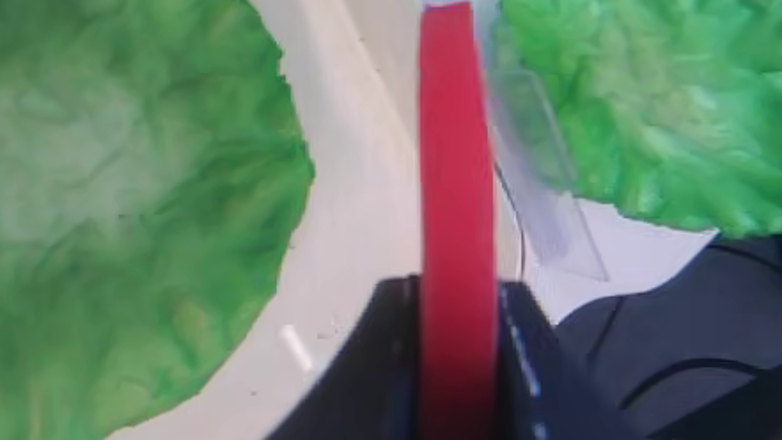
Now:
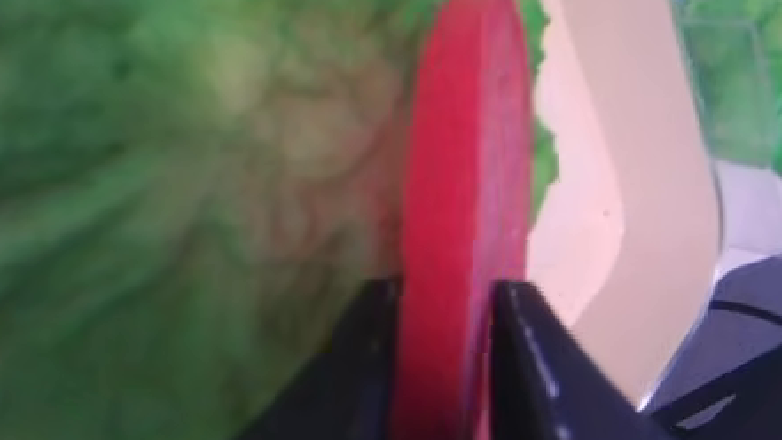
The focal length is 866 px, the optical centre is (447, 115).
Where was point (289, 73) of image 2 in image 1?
[33, 105]
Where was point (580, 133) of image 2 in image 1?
[396, 166]
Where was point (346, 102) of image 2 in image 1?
[90, 128]
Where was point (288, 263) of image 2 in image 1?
[36, 246]
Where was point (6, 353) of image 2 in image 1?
out of view
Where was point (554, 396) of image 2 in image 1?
on the gripper
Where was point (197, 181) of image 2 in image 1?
out of view
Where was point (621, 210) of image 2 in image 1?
hidden
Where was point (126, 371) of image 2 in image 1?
out of view
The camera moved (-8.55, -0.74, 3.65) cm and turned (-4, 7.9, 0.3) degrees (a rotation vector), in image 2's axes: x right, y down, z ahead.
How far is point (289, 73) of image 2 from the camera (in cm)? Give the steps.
In image 1: (33, 105)
Lens distortion: small
Without the rotation = (33, 105) rotated by (4, -7.9, -0.3) degrees = (-127, 44)
Disparity in x = -127 − 289 = -416 px
Pixels from centre = -127 − 447 = -574 px
Depth = (focal length × move right − pixels from centre × move ahead) / disparity = (866 × (-8.55) − (-574) × 3.65) / (-416) = (-7404.3 − (-2095.1)) / (-416) = -5309.2 / (-416) = 12.8 cm
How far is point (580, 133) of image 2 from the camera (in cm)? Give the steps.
In image 1: (396, 166)
Lens distortion: small
Without the rotation = (396, 166) rotated by (4, -7.9, -0.3) degrees = (275, 106)
Disparity in x = 275 − 580 = -305 px
Pixels from centre = 275 − 447 = -172 px
Depth = (focal length × move right − pixels from centre × move ahead) / disparity = (866 × (-8.55) − (-172) × 3.65) / (-305) = (-7404.3 − (-627.8)) / (-305) = -6776.5 / (-305) = 22.2 cm
